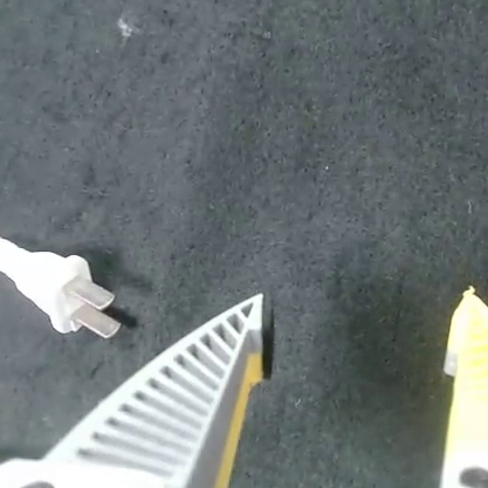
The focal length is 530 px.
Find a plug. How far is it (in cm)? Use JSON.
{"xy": [55, 281], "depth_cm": 15.7}
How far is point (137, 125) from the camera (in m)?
0.175
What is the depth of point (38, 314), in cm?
17.1
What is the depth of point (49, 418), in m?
0.166
